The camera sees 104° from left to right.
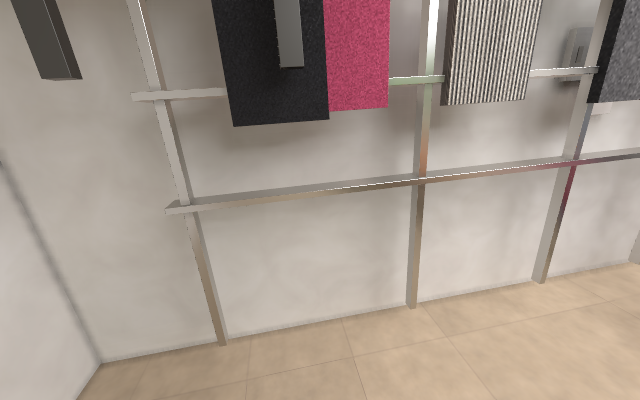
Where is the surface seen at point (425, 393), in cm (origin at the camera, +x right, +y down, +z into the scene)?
(52.4, 96.1, 124.8)

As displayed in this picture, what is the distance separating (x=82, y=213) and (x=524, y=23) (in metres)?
2.171

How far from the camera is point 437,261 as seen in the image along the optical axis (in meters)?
1.732

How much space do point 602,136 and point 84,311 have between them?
333.4cm

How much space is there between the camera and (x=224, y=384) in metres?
1.359

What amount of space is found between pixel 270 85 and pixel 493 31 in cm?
92.4

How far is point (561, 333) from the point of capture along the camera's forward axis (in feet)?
4.951

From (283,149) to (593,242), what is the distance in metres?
2.458

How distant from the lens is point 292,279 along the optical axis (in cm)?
157.6

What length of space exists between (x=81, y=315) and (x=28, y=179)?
0.785 metres

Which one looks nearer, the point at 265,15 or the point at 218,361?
the point at 265,15

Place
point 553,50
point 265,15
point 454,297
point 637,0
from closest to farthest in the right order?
1. point 265,15
2. point 637,0
3. point 553,50
4. point 454,297

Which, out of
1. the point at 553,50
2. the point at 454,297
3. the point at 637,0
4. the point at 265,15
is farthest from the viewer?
the point at 454,297

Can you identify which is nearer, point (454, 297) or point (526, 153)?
point (526, 153)

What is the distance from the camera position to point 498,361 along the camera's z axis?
1.375m

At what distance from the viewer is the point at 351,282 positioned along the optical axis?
166.3 centimetres

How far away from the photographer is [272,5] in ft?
2.839

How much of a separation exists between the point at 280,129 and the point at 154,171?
2.146 ft

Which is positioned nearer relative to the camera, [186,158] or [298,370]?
[186,158]

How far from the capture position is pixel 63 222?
48.92 inches

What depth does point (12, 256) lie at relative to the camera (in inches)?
44.04

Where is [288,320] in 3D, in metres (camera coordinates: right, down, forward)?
(-0.210, 0.802, 1.672)

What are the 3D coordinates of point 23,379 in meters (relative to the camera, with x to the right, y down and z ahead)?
(-1.300, 0.787, 1.102)
